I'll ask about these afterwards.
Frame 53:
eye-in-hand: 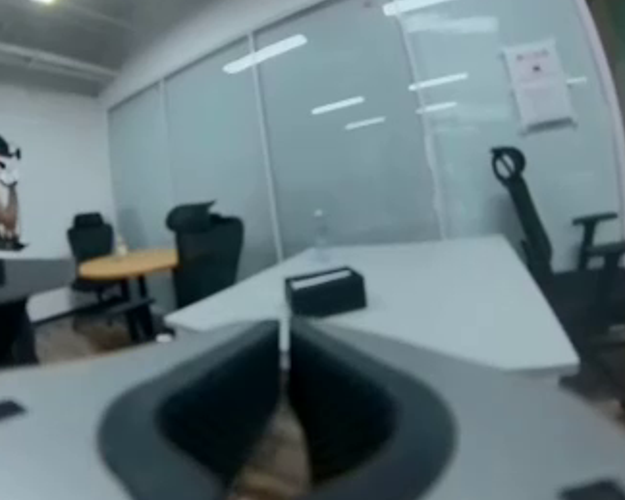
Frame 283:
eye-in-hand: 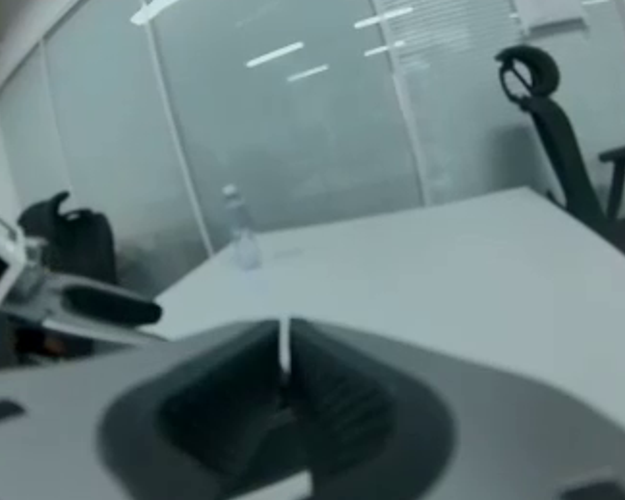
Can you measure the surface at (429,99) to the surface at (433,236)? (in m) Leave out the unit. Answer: 0.63
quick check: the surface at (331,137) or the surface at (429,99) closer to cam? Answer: surface at (429,99)
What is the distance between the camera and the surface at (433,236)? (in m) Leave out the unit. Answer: 0.68
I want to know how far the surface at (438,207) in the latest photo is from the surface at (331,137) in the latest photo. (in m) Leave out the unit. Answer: 0.53
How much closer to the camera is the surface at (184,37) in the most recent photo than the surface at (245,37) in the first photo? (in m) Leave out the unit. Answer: 0.76
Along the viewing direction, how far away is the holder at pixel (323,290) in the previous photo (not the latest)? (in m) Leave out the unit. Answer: 0.76
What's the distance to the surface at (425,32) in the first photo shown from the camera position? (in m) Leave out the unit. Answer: 1.36
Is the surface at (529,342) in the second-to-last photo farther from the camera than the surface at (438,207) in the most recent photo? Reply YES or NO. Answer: NO
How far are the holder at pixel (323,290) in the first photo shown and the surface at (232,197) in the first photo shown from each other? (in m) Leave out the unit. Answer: 1.64
